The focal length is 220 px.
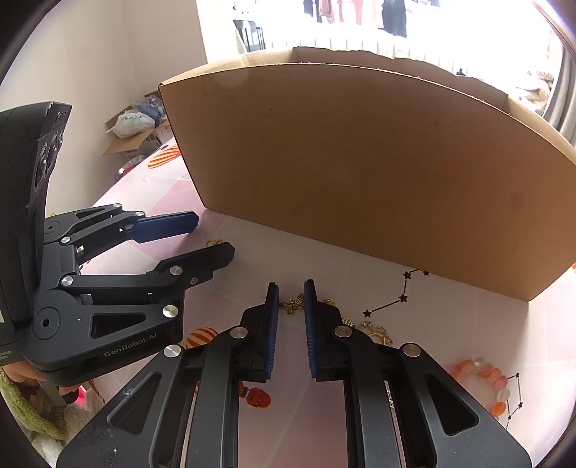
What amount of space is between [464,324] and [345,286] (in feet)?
0.293

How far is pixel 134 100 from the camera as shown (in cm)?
86.9

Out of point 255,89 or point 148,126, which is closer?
point 255,89

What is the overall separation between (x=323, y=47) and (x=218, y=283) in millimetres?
273

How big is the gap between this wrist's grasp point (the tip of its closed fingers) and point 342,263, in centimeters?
3.7

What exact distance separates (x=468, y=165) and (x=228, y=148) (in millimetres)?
120

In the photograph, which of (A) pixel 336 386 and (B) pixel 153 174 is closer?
(A) pixel 336 386

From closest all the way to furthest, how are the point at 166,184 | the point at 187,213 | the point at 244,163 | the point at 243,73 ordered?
the point at 243,73
the point at 244,163
the point at 187,213
the point at 166,184

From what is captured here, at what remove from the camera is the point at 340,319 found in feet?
0.301

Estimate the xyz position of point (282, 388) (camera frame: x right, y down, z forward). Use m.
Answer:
(-0.006, 0.082, 0.099)

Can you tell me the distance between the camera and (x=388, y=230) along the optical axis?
11.3 cm

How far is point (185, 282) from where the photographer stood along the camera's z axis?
0.354 feet

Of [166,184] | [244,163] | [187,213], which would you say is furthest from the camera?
[166,184]

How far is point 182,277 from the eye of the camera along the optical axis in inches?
4.18

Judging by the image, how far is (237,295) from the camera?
13.5 cm

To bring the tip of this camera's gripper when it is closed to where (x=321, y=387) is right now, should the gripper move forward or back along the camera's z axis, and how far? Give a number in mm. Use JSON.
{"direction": "back", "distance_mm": 32}

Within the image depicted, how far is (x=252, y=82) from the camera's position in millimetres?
77

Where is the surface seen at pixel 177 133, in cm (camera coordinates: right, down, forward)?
(-7.9, -7.0, 12.3)

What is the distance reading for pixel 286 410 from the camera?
0.091 meters

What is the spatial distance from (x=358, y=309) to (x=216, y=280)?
9.4 centimetres

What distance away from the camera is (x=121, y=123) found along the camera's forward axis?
0.702 meters

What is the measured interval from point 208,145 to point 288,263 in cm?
9.2

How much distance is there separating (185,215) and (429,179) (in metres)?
0.162

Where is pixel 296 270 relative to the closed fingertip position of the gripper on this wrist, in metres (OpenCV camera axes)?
(0.001, -0.014, 0.013)

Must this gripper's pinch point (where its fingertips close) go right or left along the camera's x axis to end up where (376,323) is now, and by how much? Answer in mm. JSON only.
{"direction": "right", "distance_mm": 47}

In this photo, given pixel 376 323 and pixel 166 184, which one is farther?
pixel 166 184

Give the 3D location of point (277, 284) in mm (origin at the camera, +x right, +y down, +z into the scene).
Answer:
(-10, 31, 138)
